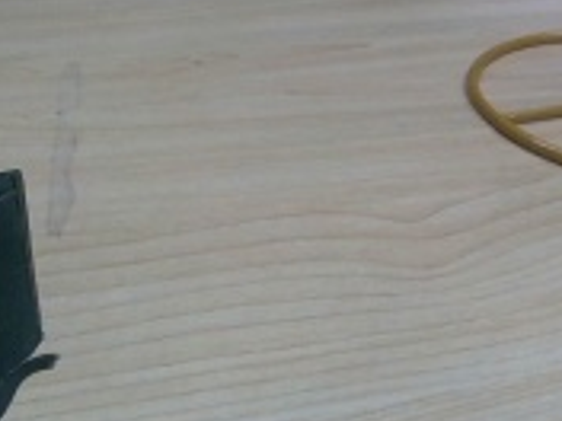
If I'm looking through this camera, how far away is the spot at pixel (356,317)? Measure in centimetres. Return JSON. -> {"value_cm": 20.2}
Tell me: the spot at pixel (129,55) or the spot at pixel (30,135), which is nearer the camera? Return JSON. -> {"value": "spot at pixel (30,135)"}
How far does the camera sit from the spot at pixel (11,145)? Measure in centimetres. Return JSON. -> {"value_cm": 28.9}
Find out if the spot at pixel (372,145) is farther than 40 cm from the camera
Return JSON. -> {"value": false}
I'd like the distance from the camera to the spot at pixel (455,103). Measure in centimetres. Return JSON. -> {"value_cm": 31.6}
What's the depth to the spot at pixel (273,94)? Measure in centimetres. Return JSON. -> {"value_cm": 32.7}
how far is it the spot at pixel (273,94) to the spot at pixel (372,145)
Measure in centimetres. Return JSON. -> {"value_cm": 6.5}
The spot at pixel (129,55) is how far from the spot at pixel (30,135)? Measure in centimetres. Return JSON. -> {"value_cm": 9.2}
